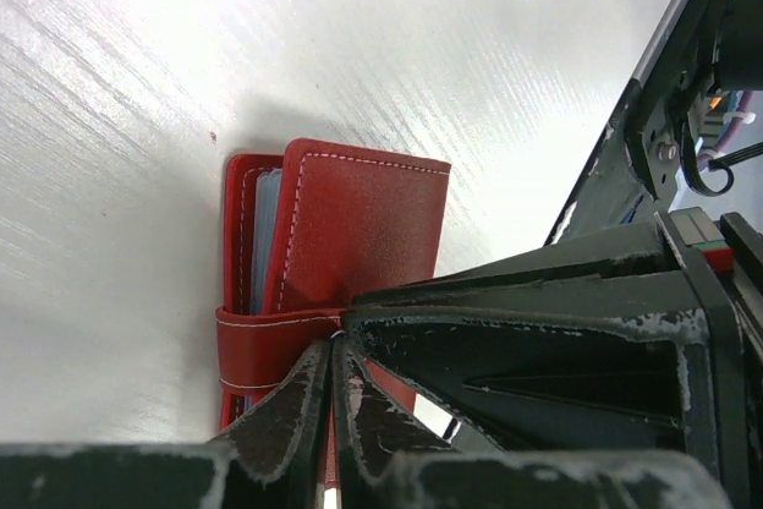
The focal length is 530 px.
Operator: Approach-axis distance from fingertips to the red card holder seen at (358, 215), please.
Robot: 2.4 centimetres
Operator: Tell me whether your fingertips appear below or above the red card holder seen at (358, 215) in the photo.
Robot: below
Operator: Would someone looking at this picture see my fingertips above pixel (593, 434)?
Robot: yes
